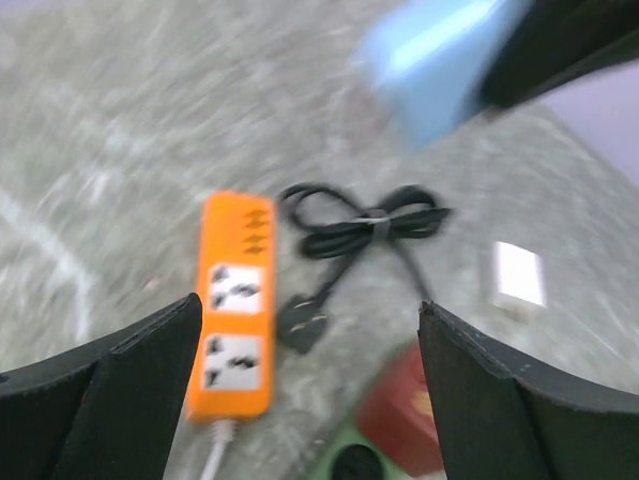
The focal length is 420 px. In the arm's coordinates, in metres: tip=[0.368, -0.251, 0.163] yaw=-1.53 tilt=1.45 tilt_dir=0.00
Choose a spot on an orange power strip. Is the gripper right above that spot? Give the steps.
Orange power strip: pixel (232, 377)
Going straight down, the gripper lands at: (246, 394)
Error right in the image: about -0.010 m
Error up in the image: about 0.008 m
Image right, in the arm's axes = (cos(yaw), sin(yaw)) = (cos(-1.53), sin(-1.53)) = (0.041, -0.999)
Image up, in the arm's axes = (-sin(yaw), cos(yaw)) = (0.999, 0.041)
Move = error right * image right + error up * image up = -0.010 * (0.041, -0.999) + 0.008 * (0.999, 0.041) = (0.008, 0.010) m
New position = tip + move = (0.368, -0.251) + (0.008, 0.010) = (0.376, -0.241) m
Distance to move = sqrt(0.008^2 + 0.010^2) = 0.013 m
Lined up (within 0.02 m)? 0.013 < 0.02, so yes
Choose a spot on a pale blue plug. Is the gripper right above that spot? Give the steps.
Pale blue plug: pixel (425, 59)
Going straight down, the gripper lands at: (246, 394)
Error right in the image: about 0.011 m
Error up in the image: about 0.049 m
Image right, in the arm's axes = (cos(yaw), sin(yaw)) = (cos(-1.53), sin(-1.53)) = (0.041, -0.999)
Image up, in the arm's axes = (-sin(yaw), cos(yaw)) = (0.999, 0.041)
Move = error right * image right + error up * image up = 0.011 * (0.041, -0.999) + 0.049 * (0.999, 0.041) = (0.049, -0.009) m
New position = tip + move = (0.368, -0.251) + (0.049, -0.009) = (0.417, -0.260) m
Distance to move = sqrt(0.049^2 + (-0.009)^2) = 0.050 m
Lined up (within 0.02 m)? 0.050 >= 0.02, so no
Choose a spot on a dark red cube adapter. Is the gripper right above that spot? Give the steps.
Dark red cube adapter: pixel (394, 417)
Going straight down, the gripper lands at: (246, 394)
Error right in the image: about 0.070 m
Error up in the image: about -0.018 m
Image right, in the arm's axes = (cos(yaw), sin(yaw)) = (cos(-1.53), sin(-1.53)) = (0.041, -0.999)
Image up, in the arm's axes = (-sin(yaw), cos(yaw)) = (0.999, 0.041)
Move = error right * image right + error up * image up = 0.070 * (0.041, -0.999) + (-0.018) * (0.999, 0.041) = (-0.015, -0.071) m
New position = tip + move = (0.368, -0.251) + (-0.015, -0.071) = (0.353, -0.322) m
Distance to move = sqrt((-0.015)^2 + (-0.071)^2) = 0.073 m
Lined up (within 0.02 m)? 0.073 >= 0.02, so no
